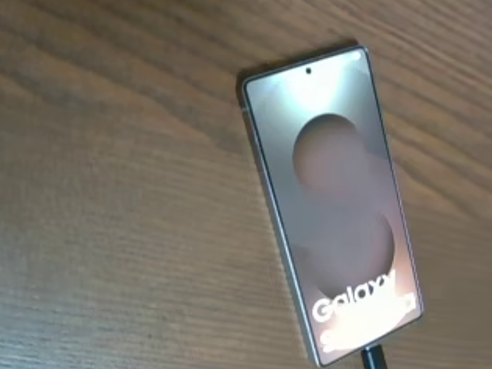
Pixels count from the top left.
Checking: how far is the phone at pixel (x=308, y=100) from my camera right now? About 10.2 inches.
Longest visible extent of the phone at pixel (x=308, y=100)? About 6.3 inches.
